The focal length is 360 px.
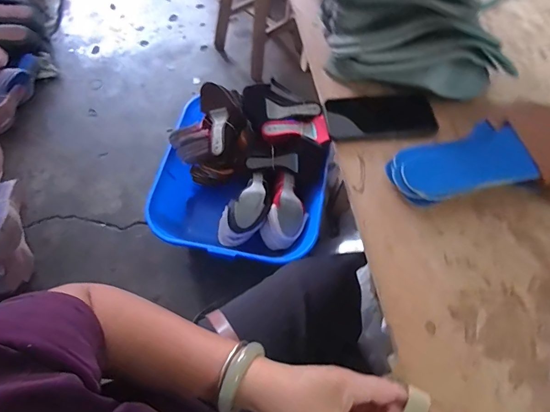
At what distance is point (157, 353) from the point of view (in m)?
0.358

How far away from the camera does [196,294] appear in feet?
4.010

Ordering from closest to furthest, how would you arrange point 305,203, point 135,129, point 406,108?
point 406,108, point 305,203, point 135,129

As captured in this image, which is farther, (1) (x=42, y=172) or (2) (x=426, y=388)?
(1) (x=42, y=172)

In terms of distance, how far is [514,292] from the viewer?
444 mm

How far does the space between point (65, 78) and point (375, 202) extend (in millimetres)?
1565

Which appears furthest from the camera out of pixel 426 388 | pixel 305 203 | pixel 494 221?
pixel 305 203

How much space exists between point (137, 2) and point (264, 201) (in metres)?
1.425

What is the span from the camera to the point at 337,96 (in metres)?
0.571

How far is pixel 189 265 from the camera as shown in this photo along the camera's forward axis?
1.219 m

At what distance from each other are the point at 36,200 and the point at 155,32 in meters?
1.000

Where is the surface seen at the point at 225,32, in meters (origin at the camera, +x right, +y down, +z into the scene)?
(-0.219, -0.755, 1.571)

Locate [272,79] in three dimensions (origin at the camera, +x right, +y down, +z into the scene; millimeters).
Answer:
(-14, -549, 1570)

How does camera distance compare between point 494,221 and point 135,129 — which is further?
point 135,129

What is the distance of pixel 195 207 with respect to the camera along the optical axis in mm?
1241

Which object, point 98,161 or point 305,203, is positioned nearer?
point 305,203

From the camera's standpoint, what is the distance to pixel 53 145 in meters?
1.338

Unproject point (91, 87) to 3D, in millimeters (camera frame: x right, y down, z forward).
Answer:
(-779, -502, 1513)

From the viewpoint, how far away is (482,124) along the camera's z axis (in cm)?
52.0

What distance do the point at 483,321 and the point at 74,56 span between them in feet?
5.931

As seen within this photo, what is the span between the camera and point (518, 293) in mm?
443

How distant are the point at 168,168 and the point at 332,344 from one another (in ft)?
2.610

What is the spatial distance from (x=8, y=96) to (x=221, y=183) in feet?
2.949
